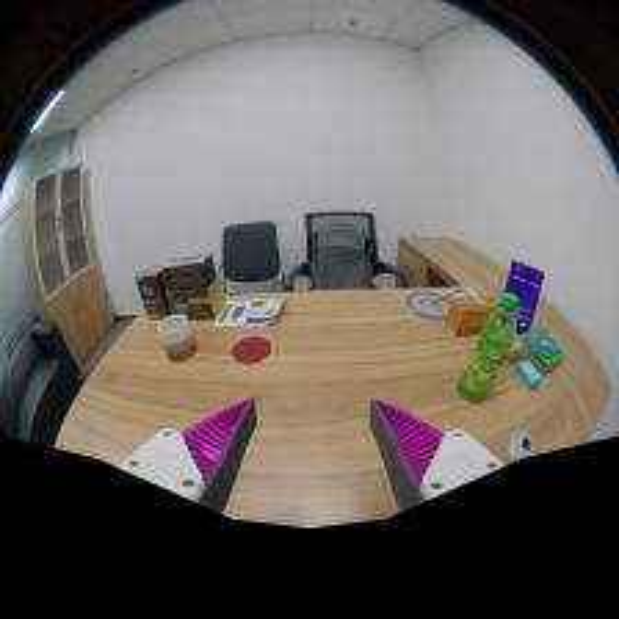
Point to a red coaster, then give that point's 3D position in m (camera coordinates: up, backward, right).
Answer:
[250, 352], at (-0.095, -0.503, -0.131)

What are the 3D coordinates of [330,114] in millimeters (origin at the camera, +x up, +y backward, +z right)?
(1324, -1244, 131)

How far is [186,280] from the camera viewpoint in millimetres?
568

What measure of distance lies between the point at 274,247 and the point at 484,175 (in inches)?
54.41

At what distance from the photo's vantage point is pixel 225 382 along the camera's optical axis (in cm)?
42.6

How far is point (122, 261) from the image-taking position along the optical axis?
68.01 inches

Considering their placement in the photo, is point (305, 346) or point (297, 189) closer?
point (305, 346)

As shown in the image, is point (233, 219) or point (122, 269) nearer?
point (233, 219)

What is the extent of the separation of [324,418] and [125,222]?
2.266 metres

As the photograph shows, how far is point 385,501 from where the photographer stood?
0.719 ft

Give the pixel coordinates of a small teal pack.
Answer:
[545, 352]

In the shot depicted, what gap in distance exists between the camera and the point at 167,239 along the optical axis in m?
1.661

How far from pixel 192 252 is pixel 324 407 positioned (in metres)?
1.766

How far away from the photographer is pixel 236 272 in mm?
1513

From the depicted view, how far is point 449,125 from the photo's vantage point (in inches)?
41.51

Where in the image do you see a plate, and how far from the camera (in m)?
[432,305], 0.643 m

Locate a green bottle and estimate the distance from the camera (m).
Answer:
(493,352), 0.278 m

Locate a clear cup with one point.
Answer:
[178,335]

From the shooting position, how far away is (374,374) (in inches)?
17.00

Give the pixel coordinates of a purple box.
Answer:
(526, 297)

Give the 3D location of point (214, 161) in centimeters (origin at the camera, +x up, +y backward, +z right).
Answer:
(105.2, -139.5, -69.6)

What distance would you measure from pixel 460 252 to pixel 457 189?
0.529m
